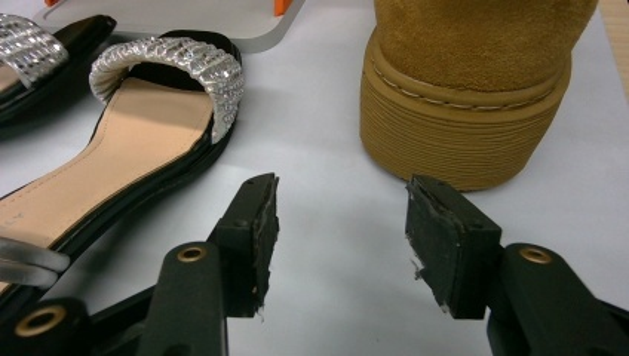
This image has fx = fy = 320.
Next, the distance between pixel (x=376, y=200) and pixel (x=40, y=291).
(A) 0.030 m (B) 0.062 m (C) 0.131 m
C
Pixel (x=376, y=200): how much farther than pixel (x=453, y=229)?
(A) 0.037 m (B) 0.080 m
B
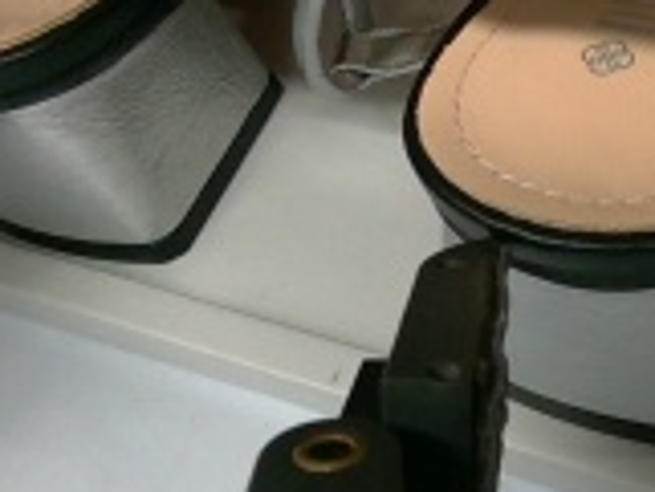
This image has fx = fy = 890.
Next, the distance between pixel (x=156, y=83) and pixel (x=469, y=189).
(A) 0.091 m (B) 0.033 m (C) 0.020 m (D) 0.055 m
A
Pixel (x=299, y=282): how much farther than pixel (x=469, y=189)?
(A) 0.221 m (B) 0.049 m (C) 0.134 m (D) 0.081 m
D
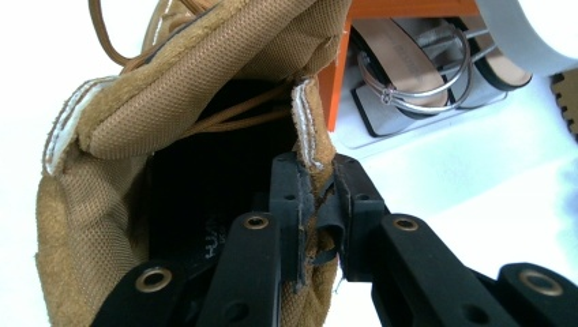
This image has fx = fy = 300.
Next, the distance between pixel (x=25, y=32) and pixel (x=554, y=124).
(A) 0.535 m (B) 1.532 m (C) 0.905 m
A
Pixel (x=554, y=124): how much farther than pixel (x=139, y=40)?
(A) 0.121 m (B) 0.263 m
A
